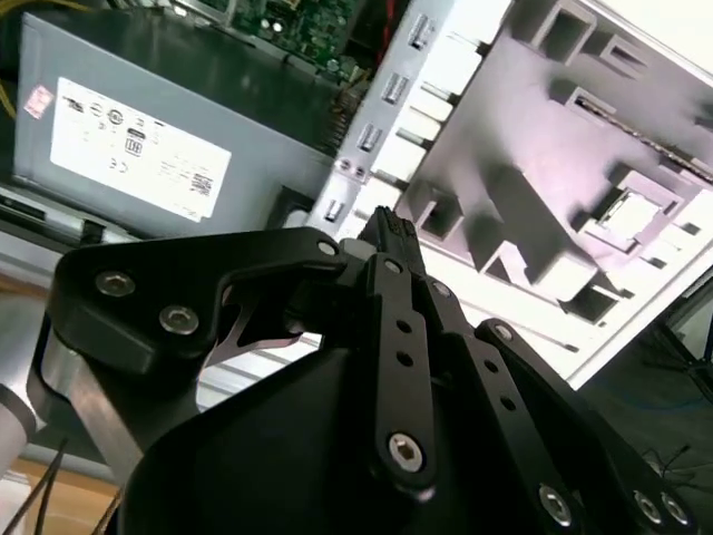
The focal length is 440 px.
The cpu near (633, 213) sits 36.0 centimeters from the camera.
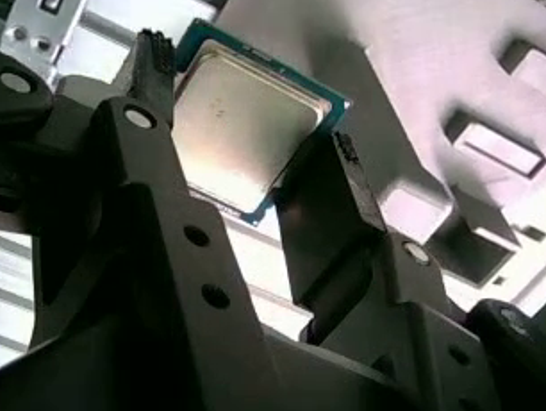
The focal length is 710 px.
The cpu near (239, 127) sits 14.5 centimeters from the camera.
